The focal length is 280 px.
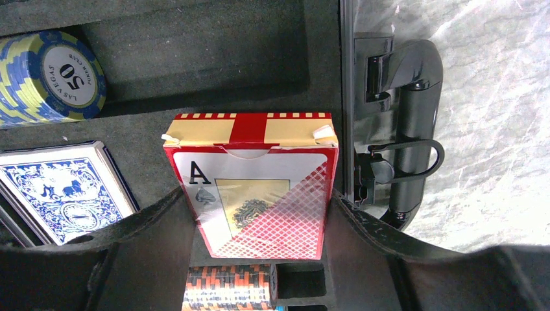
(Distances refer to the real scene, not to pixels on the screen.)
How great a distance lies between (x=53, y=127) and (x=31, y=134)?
0.047 feet

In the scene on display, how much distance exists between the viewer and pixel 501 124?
0.588ft

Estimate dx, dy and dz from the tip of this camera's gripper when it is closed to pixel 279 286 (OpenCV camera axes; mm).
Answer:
(10, 81, 64)

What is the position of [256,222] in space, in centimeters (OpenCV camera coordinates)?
(-0.9, 3.1, 13.5)

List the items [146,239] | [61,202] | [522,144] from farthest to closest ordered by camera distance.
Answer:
[522,144] → [61,202] → [146,239]

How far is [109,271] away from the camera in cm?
6.4

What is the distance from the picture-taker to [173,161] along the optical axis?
11.0cm

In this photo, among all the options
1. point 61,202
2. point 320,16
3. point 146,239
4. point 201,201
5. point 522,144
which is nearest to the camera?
point 146,239

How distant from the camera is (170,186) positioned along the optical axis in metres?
0.155

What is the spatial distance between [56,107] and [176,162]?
0.059 metres

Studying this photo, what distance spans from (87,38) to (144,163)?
2.63 inches

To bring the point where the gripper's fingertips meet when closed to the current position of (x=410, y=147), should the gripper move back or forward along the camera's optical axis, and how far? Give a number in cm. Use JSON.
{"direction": "forward", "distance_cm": 1.8}

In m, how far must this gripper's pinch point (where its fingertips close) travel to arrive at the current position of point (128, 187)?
0.076

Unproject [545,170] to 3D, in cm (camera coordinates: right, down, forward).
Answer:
(19.1, 0.9, 19.5)

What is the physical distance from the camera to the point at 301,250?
152mm

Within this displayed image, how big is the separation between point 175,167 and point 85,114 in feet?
0.193

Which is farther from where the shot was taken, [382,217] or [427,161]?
[382,217]

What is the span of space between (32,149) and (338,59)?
0.162 m

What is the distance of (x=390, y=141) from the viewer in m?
0.189

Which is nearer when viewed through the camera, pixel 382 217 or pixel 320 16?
pixel 320 16

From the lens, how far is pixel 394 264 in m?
0.061

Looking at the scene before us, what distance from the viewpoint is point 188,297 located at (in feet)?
0.616

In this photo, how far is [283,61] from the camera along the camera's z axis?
0.449ft

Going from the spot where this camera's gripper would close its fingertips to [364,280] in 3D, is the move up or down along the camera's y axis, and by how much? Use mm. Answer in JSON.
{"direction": "down", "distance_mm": 18}

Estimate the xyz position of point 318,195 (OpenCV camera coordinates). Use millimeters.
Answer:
(18, 16, 117)

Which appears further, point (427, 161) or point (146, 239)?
point (427, 161)
